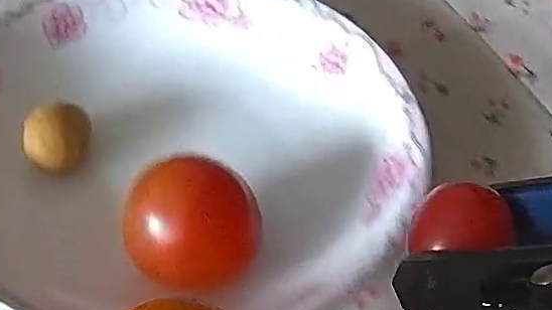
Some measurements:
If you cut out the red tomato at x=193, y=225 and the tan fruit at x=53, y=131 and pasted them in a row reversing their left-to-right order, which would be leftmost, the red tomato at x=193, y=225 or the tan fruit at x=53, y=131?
The red tomato
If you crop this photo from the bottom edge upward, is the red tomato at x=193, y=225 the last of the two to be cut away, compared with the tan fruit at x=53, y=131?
No
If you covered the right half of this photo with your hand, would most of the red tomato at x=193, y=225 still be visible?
Yes
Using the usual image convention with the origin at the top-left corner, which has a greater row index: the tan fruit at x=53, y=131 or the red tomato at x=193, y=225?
The red tomato
